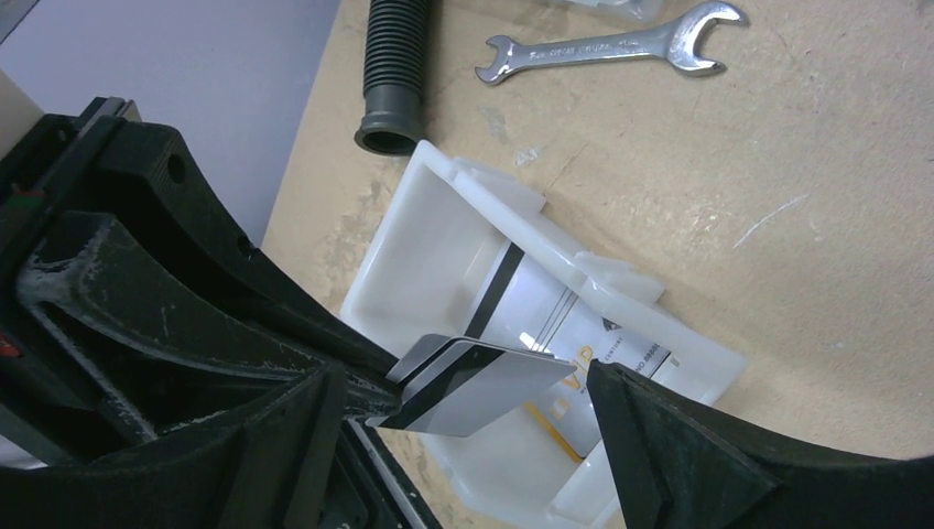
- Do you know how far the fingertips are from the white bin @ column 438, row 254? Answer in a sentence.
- Measured from the fingertips, the white bin is 0.164 m away.
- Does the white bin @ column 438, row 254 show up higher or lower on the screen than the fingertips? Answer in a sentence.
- The white bin @ column 438, row 254 is higher in the camera image.
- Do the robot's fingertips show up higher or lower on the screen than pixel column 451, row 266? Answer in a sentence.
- The robot's fingertips are lower in the picture.
